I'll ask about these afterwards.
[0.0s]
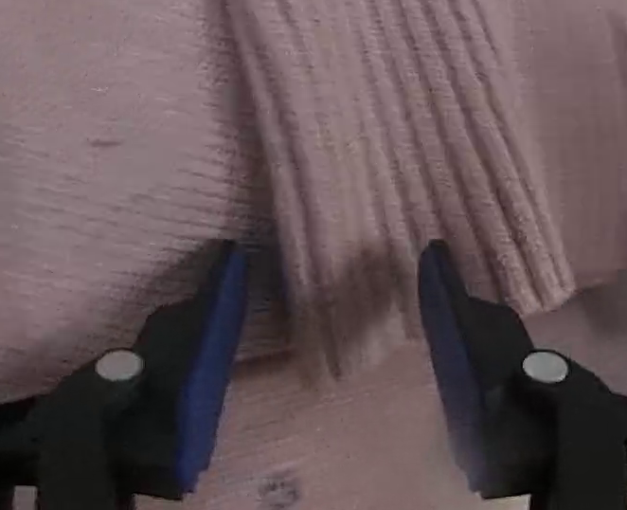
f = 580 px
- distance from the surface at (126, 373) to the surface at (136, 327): 2.8 cm
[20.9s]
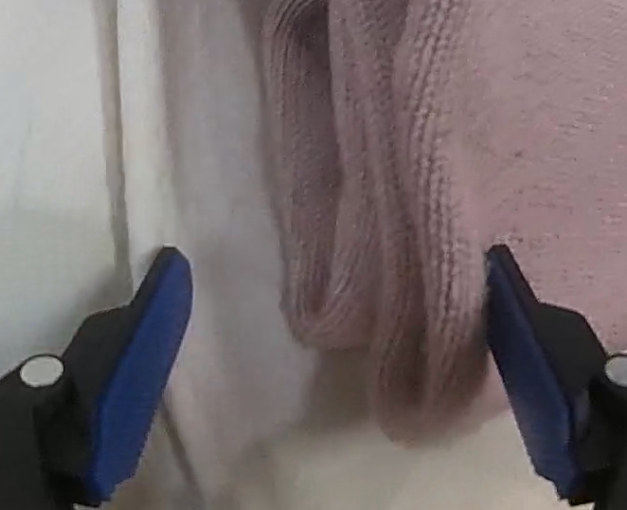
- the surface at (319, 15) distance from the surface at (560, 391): 9.5 cm
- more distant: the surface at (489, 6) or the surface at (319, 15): the surface at (319, 15)
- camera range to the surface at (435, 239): 10.1 cm
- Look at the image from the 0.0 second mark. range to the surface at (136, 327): 10.9 cm
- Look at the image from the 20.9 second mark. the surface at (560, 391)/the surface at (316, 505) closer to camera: the surface at (560, 391)
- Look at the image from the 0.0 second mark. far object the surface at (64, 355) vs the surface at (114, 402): the surface at (64, 355)
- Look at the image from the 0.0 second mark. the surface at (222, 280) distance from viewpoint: 10.5 cm
